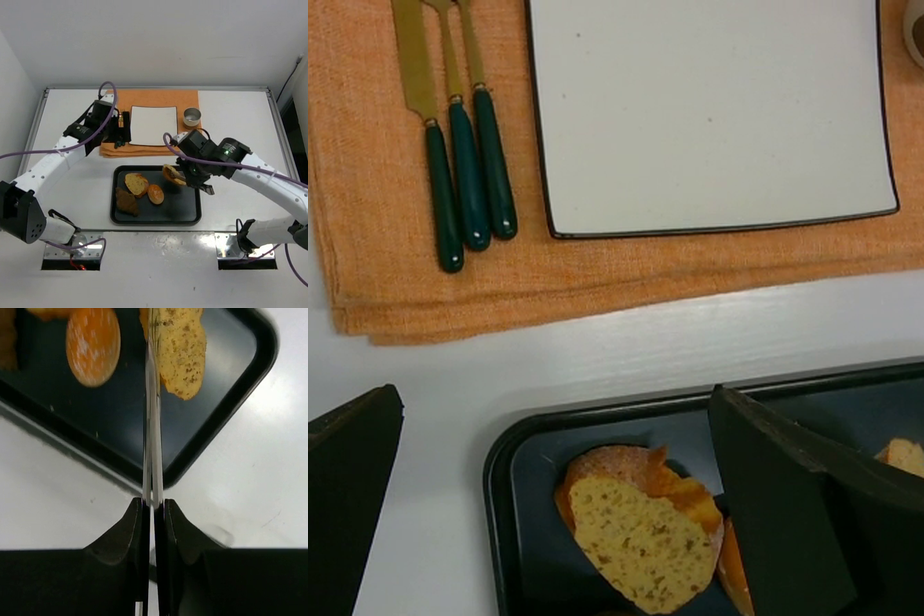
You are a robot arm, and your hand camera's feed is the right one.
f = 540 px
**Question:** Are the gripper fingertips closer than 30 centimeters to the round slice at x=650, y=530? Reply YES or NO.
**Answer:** YES

